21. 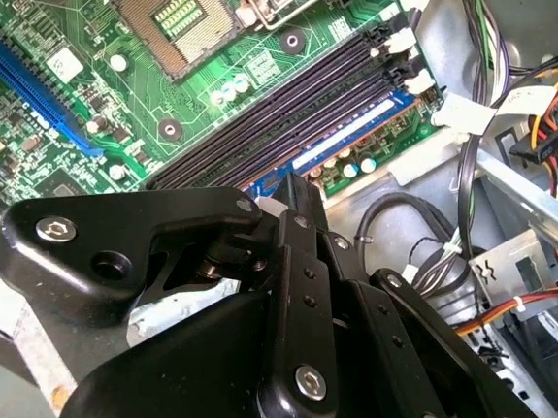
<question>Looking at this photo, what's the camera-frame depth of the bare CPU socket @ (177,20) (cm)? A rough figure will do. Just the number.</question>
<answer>17</answer>
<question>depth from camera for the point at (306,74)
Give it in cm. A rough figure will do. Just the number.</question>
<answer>18</answer>
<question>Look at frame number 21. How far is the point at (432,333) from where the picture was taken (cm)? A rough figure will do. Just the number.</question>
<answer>10</answer>
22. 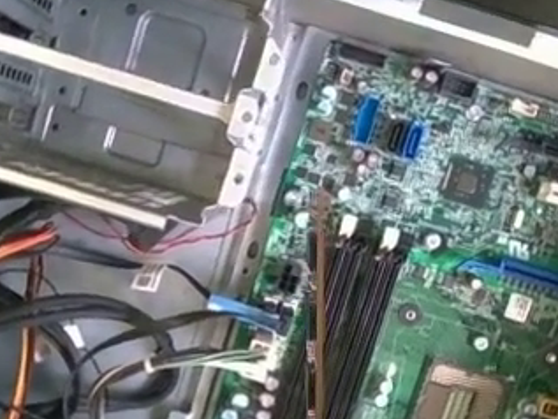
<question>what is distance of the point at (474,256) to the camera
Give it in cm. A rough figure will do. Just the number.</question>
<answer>35</answer>
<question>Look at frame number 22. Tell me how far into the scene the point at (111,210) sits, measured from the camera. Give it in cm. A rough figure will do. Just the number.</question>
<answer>22</answer>
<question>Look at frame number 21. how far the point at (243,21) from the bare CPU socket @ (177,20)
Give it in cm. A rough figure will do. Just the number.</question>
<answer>3</answer>
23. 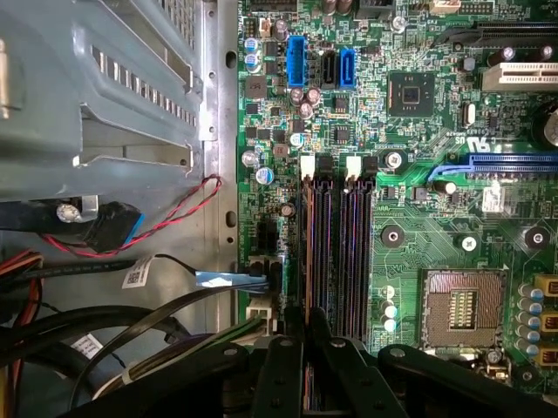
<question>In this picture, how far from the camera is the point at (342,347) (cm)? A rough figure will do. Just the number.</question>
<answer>12</answer>
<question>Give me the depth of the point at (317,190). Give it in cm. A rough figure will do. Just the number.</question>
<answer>16</answer>
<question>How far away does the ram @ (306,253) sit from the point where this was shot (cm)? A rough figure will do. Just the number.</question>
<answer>17</answer>
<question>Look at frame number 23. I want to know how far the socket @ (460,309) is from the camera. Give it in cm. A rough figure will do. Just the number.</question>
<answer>18</answer>
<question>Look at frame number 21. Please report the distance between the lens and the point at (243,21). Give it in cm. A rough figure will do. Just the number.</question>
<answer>17</answer>
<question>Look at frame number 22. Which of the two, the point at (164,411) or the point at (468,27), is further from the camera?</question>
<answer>point at (164,411)</answer>
